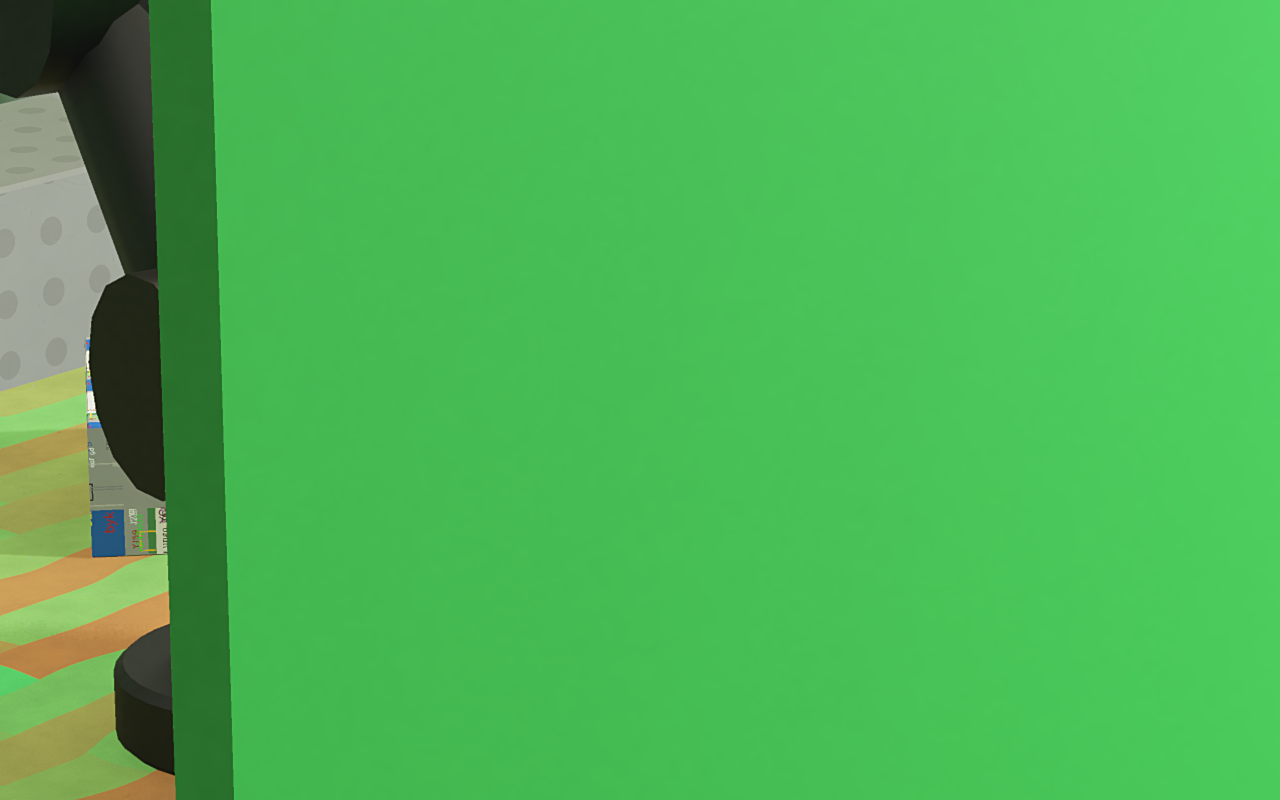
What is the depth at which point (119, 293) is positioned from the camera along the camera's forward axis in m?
1.59

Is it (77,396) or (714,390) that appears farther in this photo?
(77,396)

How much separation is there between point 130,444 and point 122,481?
0.26 meters

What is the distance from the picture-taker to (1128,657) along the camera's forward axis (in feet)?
4.11

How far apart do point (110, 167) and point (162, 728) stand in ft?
0.76

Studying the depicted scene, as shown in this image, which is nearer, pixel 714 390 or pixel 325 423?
pixel 325 423

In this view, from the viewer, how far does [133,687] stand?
1622 millimetres

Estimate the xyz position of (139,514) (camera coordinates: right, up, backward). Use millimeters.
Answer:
(-240, -55, -1871)

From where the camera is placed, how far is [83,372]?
7.118 ft

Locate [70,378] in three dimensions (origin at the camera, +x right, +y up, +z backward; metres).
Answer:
(-0.316, 0.012, -2.159)

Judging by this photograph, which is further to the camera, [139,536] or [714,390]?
[139,536]

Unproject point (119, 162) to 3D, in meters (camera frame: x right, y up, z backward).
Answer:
(-0.215, 0.098, -1.606)

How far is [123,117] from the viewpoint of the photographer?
1606mm

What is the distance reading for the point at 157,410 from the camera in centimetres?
158.0

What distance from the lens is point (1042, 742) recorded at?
1.22m

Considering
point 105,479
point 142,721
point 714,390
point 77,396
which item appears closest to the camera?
point 714,390

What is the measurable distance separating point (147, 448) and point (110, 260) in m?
1.64

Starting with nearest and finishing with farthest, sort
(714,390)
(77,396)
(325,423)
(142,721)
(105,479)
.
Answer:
(325,423) < (714,390) < (142,721) < (105,479) < (77,396)

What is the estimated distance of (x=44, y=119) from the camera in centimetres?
332.8

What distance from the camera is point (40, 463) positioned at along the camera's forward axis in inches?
79.28

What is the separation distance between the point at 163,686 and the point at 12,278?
5.091ft

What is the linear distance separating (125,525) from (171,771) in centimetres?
28.1

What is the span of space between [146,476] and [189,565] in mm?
686
